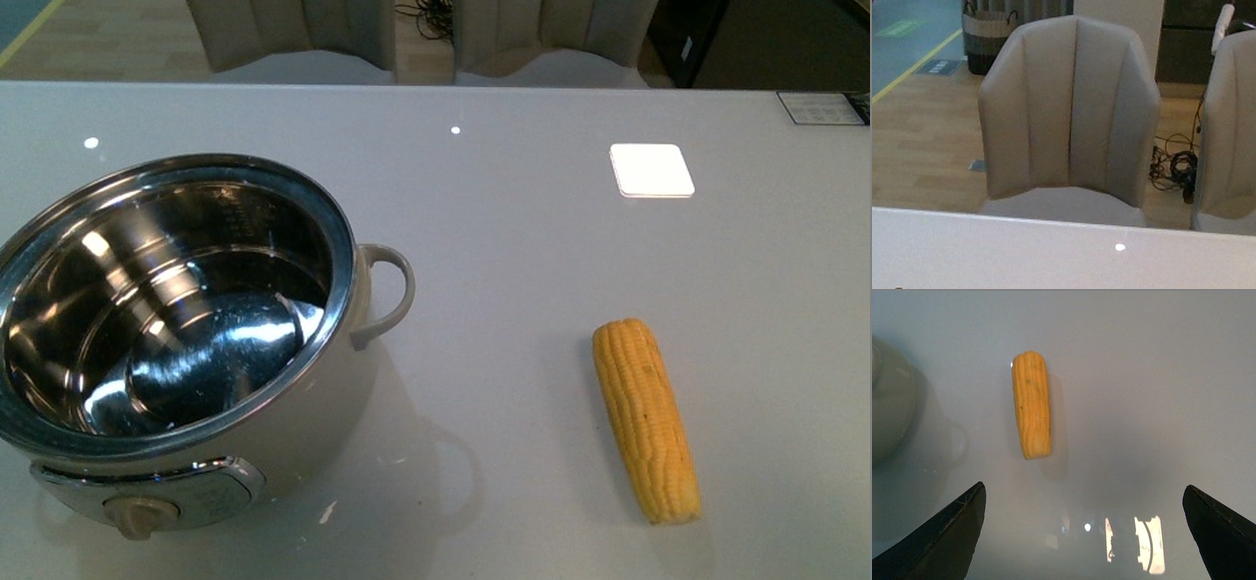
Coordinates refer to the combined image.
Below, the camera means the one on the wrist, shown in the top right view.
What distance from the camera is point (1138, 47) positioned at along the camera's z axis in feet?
4.391

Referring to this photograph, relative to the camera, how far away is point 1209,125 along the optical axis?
1.289m

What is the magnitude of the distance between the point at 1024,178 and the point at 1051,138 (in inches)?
5.62

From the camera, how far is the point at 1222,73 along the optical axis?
130.9 centimetres

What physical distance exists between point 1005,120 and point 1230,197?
67.5 centimetres

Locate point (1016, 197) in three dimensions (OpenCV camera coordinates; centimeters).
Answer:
(-13.6, 15.4, 142.8)

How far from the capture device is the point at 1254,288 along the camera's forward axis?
2.147ft

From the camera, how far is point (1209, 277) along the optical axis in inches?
26.50

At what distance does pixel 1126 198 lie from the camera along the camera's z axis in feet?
4.582

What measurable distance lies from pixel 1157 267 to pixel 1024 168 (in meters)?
0.813

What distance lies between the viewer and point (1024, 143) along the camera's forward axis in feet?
4.704

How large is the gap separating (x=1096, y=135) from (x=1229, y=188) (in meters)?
0.409

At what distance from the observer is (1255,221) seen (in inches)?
52.37

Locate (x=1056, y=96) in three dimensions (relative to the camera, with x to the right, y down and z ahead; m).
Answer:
(-0.021, -0.130, 1.417)

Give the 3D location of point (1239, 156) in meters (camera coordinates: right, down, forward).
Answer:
(0.488, 0.034, 1.380)

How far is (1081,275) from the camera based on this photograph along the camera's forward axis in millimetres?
667

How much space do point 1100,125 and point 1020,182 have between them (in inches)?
11.31
